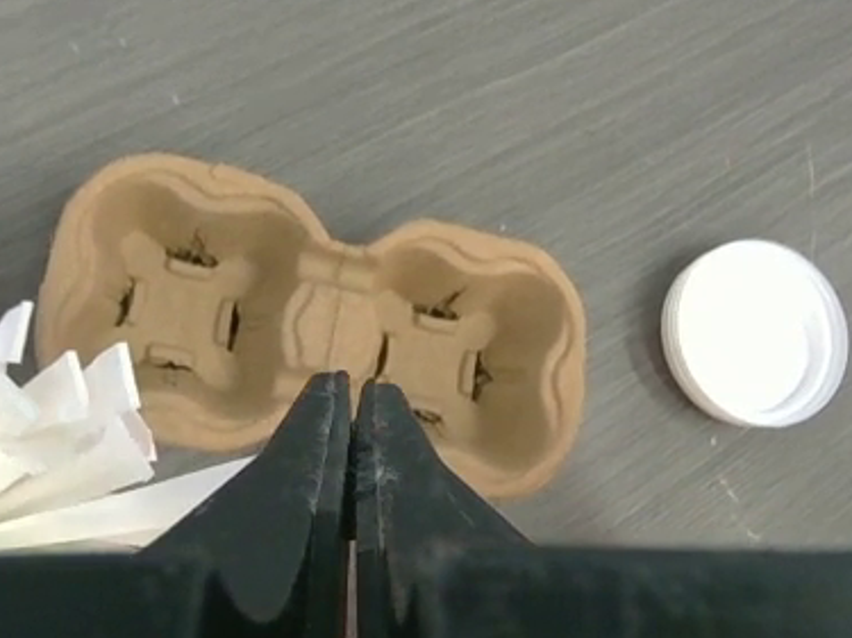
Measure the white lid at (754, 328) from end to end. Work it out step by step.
True span ≈ 9.1 cm
Endpoints: (754, 241), (754, 425)
Span in the image = 425 - 241 = 184 px
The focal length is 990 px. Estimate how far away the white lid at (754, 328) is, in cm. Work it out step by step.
Depth = focal length × true span / span in the image = 990 × 9.1 / 184 = 49.0 cm
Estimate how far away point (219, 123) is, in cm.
45.5
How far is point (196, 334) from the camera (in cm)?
40.1
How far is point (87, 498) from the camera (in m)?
0.22
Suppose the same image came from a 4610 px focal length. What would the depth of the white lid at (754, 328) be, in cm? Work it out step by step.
Depth = focal length × true span / span in the image = 4610 × 9.1 / 184 = 228.0 cm
